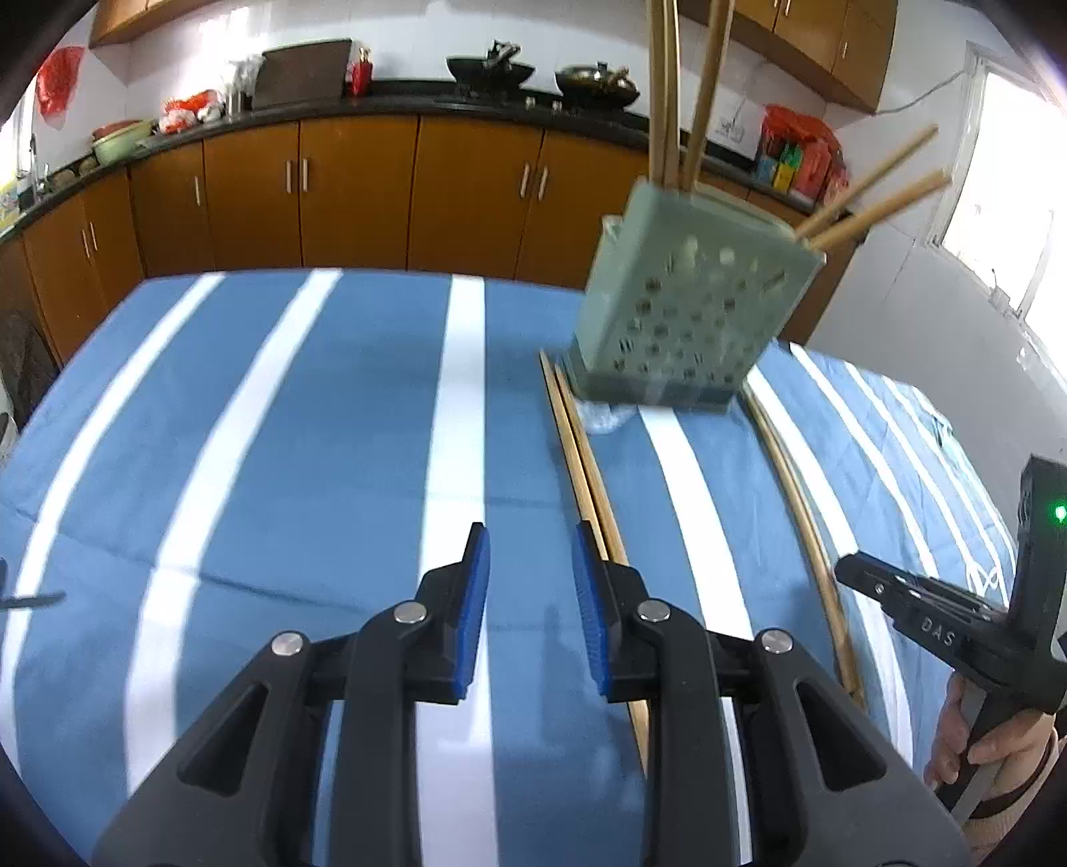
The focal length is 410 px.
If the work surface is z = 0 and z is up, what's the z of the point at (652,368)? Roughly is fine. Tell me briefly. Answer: The point at (652,368) is 30 mm above the work surface.
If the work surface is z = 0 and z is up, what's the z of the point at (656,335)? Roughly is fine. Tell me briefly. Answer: Relative to the work surface, the height of the point at (656,335) is 55 mm.
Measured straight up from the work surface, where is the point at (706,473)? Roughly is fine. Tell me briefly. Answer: Measured up from the work surface, the point at (706,473) is at 0 mm.
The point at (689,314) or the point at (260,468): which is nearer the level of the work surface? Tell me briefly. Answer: The one that's lower is the point at (260,468).
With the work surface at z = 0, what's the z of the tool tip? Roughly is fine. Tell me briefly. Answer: The fingertips are 48 mm off the work surface.
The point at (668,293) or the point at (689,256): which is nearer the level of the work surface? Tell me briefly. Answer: Of the point at (668,293) and the point at (689,256), the point at (668,293) is lower.
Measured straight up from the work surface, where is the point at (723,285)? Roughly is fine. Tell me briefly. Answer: The point at (723,285) is 99 mm above the work surface.
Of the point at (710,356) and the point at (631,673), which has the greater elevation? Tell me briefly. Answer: The one that's higher is the point at (631,673).
